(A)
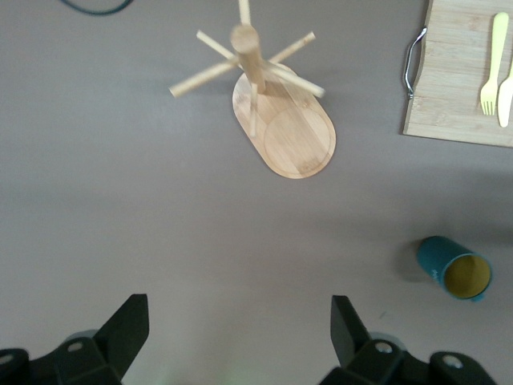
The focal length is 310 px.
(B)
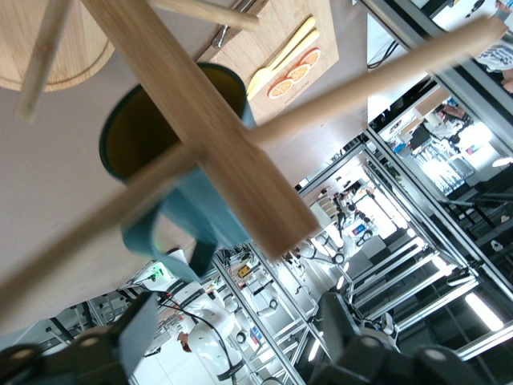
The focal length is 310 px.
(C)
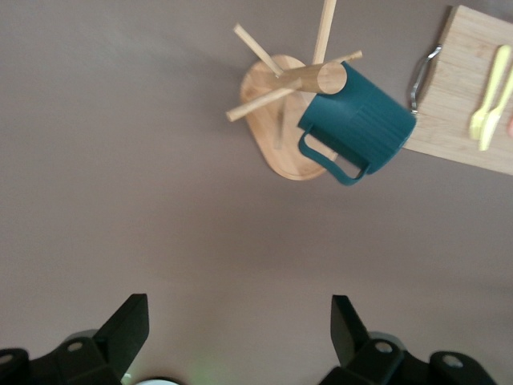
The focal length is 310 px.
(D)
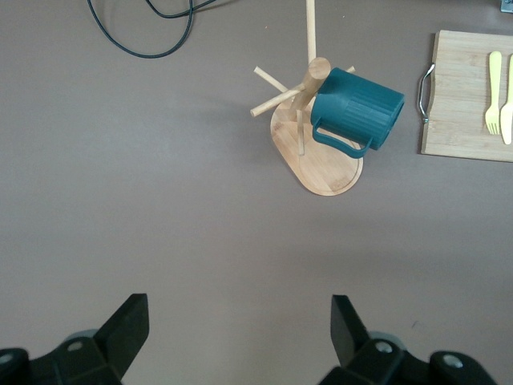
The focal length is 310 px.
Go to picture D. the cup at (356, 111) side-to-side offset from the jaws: 0.13 metres to the right
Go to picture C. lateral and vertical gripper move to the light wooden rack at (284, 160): 0.06 metres to the right, then 0.09 metres up
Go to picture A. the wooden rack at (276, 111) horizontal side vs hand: right
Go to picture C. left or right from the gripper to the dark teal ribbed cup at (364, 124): right
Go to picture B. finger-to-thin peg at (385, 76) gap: 0.13 metres
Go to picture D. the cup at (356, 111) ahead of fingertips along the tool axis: 0.22 metres
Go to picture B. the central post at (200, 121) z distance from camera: 0.12 metres
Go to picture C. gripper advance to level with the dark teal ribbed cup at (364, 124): 0.14 metres
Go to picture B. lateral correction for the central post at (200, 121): left
